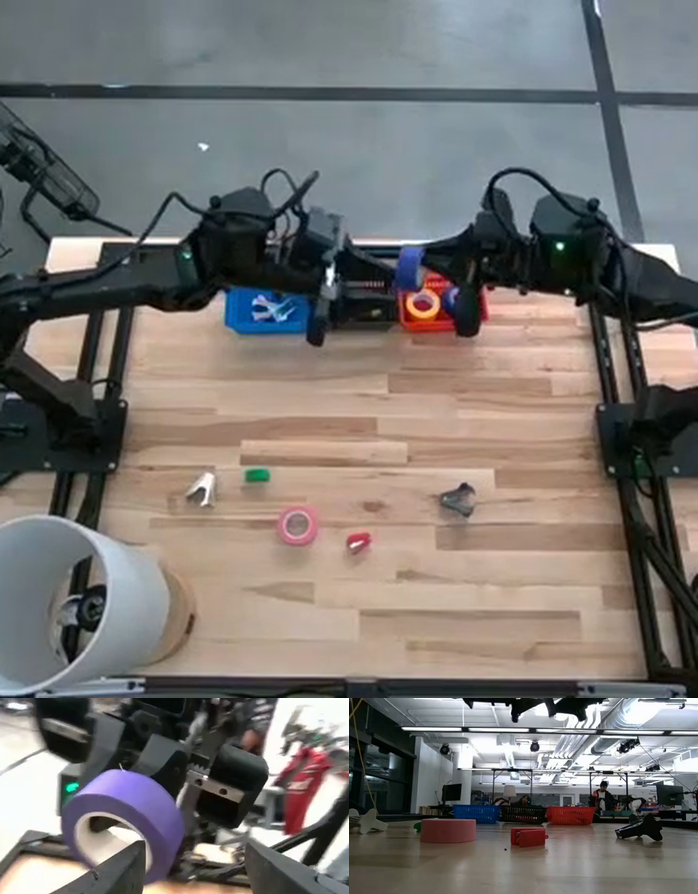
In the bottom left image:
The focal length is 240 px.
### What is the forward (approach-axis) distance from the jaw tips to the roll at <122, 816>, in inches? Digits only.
0.2

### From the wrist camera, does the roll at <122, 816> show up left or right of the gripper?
left

